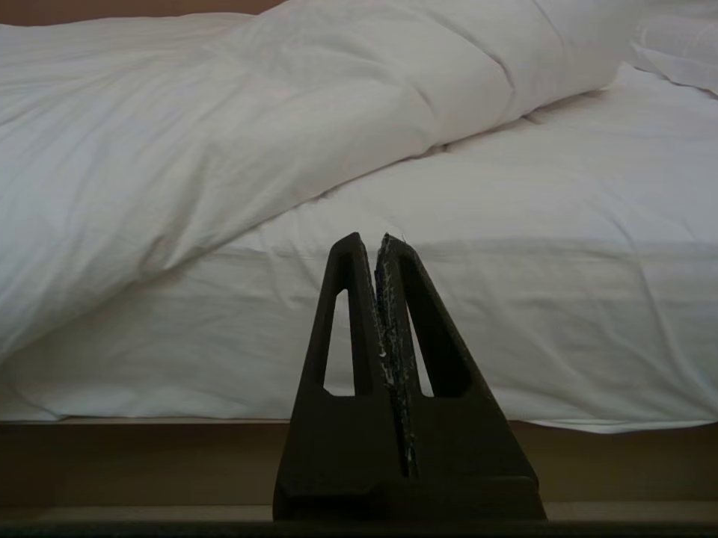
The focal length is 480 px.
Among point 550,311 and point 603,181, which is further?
point 603,181

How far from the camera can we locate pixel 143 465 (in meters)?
0.704

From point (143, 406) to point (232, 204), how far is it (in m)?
0.275

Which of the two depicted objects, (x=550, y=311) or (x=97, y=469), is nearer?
(x=550, y=311)

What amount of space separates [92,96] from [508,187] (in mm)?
473

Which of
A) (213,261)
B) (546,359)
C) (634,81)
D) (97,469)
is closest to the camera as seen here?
(213,261)

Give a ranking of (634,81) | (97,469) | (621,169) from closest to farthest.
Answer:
(621,169) → (97,469) → (634,81)

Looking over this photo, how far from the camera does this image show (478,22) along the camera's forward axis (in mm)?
597

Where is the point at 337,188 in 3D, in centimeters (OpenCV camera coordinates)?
(-2.3, -8.6, 52.0)

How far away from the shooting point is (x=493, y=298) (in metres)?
0.486

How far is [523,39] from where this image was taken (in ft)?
2.011

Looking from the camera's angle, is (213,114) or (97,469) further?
(97,469)

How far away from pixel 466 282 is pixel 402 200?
106 mm

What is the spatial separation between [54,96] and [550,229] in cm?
56.7

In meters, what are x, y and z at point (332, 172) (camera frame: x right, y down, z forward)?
(-0.028, -0.100, 0.502)

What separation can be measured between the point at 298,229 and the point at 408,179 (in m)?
0.140

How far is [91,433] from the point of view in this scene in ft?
2.176

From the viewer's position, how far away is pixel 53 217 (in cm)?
41.7

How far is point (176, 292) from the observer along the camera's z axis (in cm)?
48.3

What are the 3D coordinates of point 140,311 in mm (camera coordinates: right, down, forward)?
(-225, 43, 490)

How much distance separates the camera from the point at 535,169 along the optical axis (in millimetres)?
566

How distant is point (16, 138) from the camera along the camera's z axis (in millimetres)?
472

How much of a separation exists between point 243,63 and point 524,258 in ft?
1.444
